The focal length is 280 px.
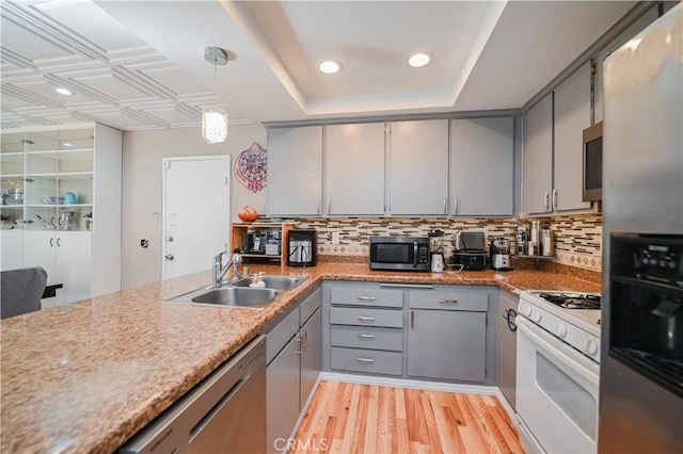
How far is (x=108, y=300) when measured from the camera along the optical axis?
1.43 m

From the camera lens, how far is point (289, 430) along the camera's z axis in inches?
62.3

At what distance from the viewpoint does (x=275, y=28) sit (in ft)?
5.19

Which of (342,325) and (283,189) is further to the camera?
(283,189)

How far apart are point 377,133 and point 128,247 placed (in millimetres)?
3227

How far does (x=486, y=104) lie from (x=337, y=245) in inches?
71.7

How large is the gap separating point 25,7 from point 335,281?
8.13 ft

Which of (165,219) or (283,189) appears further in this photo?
(165,219)

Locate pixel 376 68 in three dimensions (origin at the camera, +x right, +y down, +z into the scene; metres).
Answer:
(0.25, -1.14, 2.01)

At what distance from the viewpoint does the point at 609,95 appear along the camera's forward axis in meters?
0.87

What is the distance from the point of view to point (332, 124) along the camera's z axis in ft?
8.58

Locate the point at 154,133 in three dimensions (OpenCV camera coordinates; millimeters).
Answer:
(-2244, -1119, 3342)

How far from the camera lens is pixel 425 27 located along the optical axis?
1.58 m

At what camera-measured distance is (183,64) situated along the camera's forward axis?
1701 millimetres

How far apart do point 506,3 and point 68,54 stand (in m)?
2.75

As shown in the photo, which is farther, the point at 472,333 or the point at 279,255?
the point at 279,255

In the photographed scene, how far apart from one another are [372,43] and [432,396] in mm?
2499

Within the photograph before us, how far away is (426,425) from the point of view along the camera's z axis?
1800mm

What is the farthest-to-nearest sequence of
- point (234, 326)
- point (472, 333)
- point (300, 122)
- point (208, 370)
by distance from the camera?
point (300, 122) > point (472, 333) > point (234, 326) > point (208, 370)

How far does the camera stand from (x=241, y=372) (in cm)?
103

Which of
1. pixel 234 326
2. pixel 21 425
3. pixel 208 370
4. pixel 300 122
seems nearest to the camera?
pixel 21 425

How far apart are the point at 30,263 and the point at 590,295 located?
17.5ft

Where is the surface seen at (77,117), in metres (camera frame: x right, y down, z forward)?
(-2.89, -1.20, 3.05)
